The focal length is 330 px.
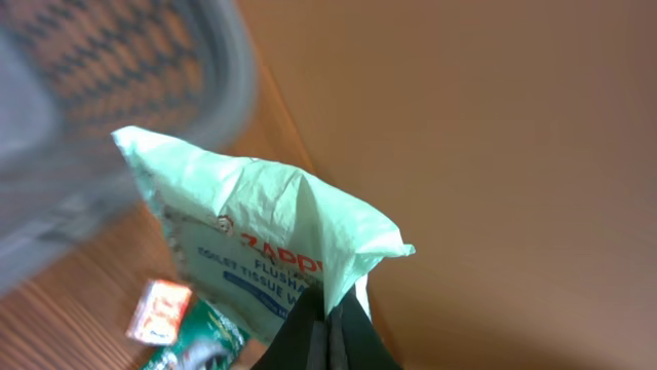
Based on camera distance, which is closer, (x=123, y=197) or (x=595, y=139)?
(x=123, y=197)

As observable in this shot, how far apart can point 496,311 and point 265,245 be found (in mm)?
885

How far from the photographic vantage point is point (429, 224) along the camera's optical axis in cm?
75.3

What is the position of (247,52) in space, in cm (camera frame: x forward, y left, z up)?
(24.8, 6.1, 9.9)

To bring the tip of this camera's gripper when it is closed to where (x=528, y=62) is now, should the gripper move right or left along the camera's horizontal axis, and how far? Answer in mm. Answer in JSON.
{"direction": "right", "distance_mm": 299}

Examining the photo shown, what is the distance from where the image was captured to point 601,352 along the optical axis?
739 millimetres

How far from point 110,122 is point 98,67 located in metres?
0.052

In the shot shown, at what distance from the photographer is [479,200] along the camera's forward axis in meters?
0.662

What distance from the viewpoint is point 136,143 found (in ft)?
0.327

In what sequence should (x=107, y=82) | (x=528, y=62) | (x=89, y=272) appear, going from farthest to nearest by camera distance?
(x=528, y=62) > (x=89, y=272) > (x=107, y=82)

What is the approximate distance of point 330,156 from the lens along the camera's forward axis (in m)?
0.770

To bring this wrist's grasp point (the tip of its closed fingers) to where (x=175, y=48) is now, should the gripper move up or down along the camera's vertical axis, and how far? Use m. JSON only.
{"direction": "up", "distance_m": 0.144}

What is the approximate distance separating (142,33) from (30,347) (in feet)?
1.121

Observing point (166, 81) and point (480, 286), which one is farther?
point (480, 286)

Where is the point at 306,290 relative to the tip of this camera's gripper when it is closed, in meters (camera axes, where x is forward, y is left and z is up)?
(-0.007, 0.005, 0.006)

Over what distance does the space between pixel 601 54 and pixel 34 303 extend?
2.487 feet

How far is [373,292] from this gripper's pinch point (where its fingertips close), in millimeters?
939

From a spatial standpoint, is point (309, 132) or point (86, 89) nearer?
point (86, 89)

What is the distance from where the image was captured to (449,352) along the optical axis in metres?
0.984

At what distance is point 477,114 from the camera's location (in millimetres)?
570

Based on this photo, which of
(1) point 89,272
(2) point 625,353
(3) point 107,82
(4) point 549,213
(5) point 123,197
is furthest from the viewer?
(2) point 625,353

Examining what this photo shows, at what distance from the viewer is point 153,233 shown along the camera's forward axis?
461mm

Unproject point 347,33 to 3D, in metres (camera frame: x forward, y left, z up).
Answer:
(0.594, -0.032, 0.272)

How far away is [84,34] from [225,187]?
30.9cm

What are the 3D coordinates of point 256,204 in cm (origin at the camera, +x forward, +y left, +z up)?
(8.7, 1.9, -0.5)

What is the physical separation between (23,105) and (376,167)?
0.573 meters

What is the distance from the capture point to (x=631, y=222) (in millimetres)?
559
